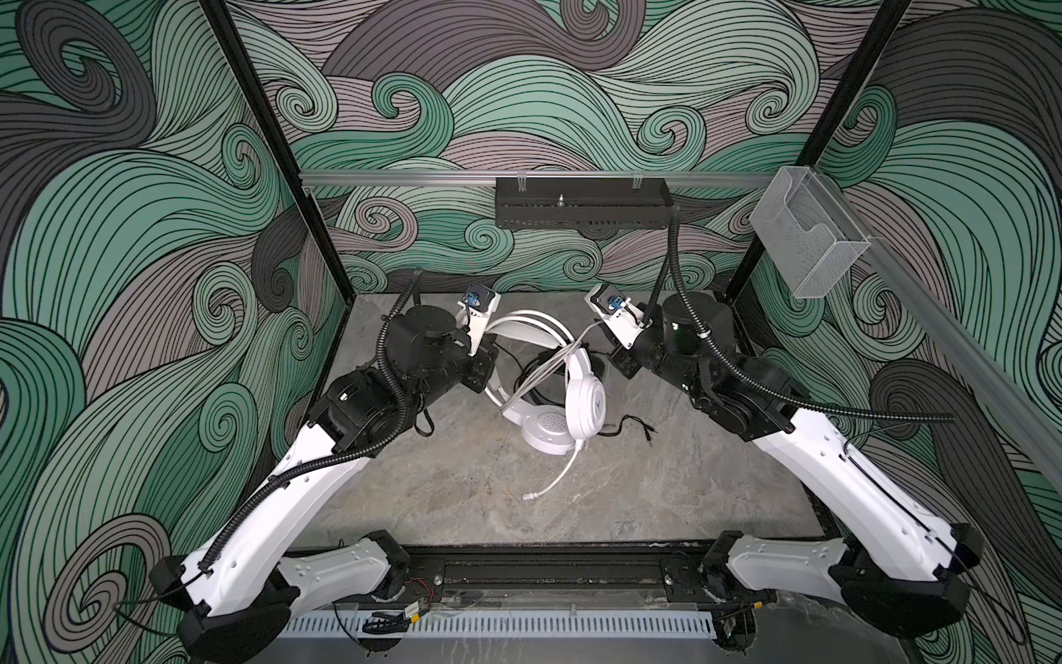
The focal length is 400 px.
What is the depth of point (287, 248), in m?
0.974
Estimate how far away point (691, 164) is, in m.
0.978
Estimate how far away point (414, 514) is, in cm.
82.9
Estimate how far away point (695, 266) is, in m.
1.233
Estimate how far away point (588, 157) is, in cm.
96.5
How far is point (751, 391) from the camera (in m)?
0.421
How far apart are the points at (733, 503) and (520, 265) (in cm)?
80.6
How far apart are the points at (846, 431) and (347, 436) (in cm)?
97.9
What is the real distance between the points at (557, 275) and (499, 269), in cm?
18.2
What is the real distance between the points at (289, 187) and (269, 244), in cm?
17.0
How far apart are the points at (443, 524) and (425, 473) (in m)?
0.118
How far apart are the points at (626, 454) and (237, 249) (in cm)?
92.5
